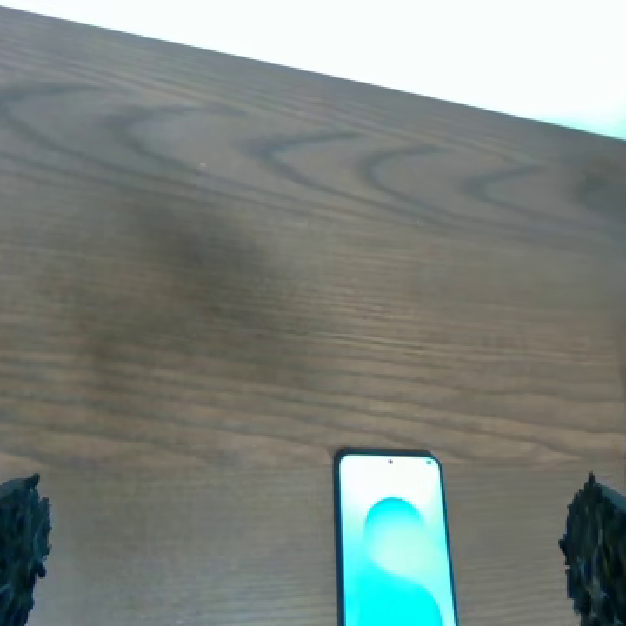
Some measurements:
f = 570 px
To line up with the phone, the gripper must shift right.
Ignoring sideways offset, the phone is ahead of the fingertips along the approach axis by twenty centimetres.
